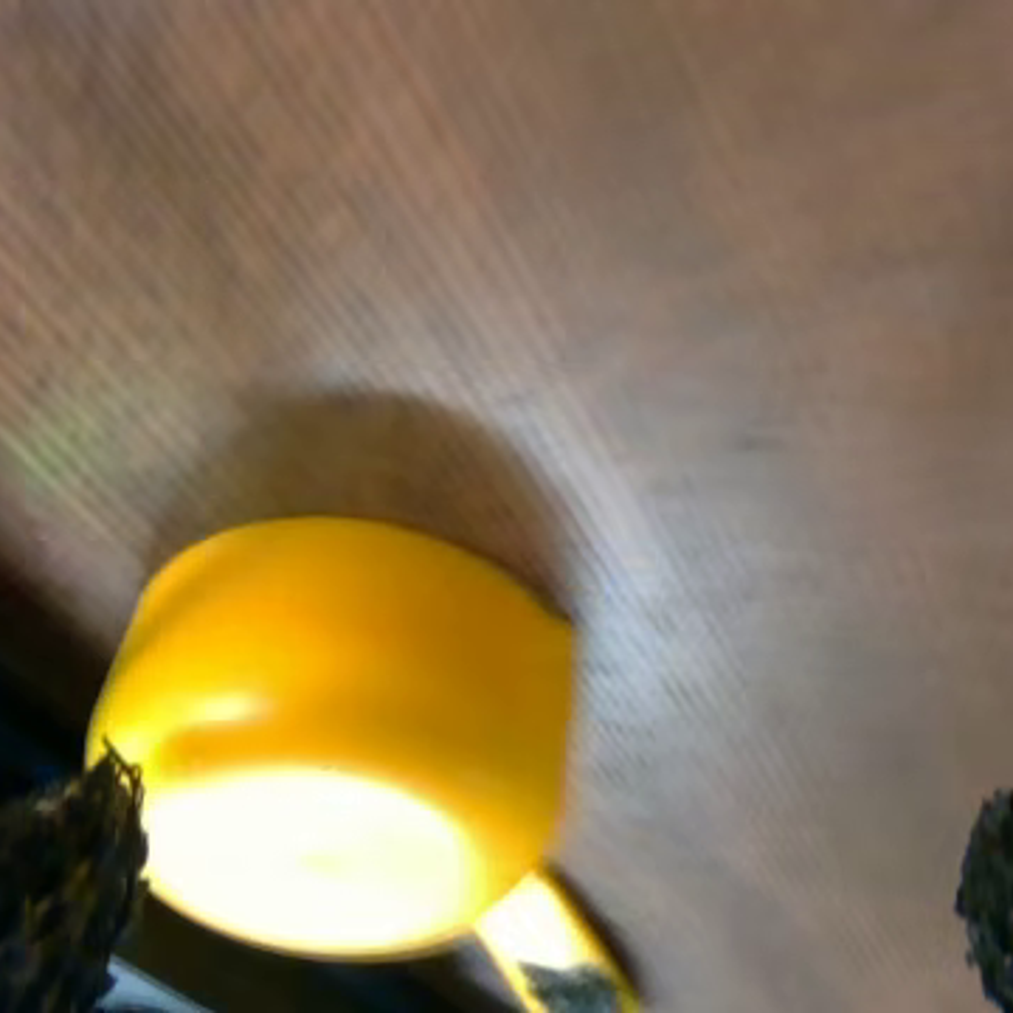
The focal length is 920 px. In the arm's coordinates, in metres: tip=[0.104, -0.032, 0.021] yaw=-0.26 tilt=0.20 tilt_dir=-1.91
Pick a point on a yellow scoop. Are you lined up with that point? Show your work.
Yellow scoop: pixel (336, 702)
Going straight down, the gripper lands at: (565, 583)
Gap right in the picture ≈ -0.026 m
Gap up in the picture ≈ 0.001 m
Picture right, in the arm's axes = (cos(yaw), sin(yaw)) = (cos(-0.26), sin(-0.26)) = (0.966, -0.257)
Picture up, in the arm's axes = (-sin(yaw), cos(yaw)) = (0.257, 0.966)
Move = gap right * picture right + gap up * picture up = -0.026 * (0.966, -0.257) + 0.001 * (0.257, 0.966) = (-0.025, 0.008) m
New position = tip + move = (0.104, -0.032) + (-0.025, 0.008) = (0.079, -0.024) m
Length of the move = sqrt((-0.025)^2 + 0.008^2) = 0.026 m
Lined up (within 0.02 m)? 0.026 >= 0.02, so no
